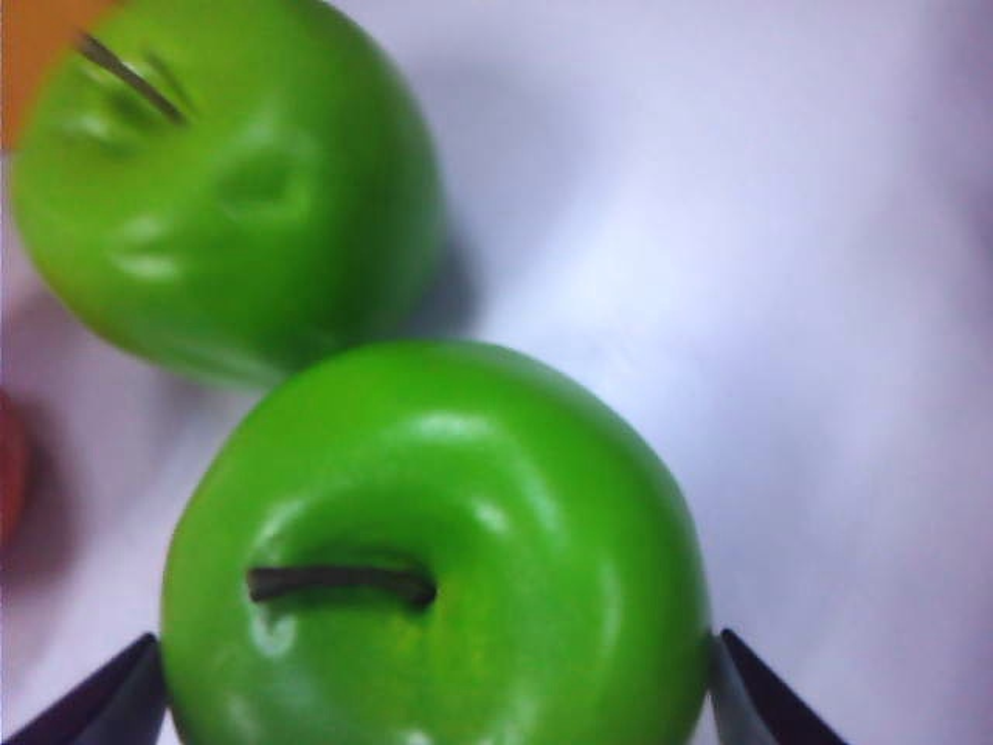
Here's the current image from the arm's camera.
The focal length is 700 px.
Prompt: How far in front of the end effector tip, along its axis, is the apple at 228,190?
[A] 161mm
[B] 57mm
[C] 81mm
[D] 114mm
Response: B

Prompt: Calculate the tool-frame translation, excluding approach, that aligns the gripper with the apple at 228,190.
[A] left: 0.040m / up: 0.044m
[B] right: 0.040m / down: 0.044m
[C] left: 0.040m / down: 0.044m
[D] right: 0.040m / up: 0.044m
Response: A

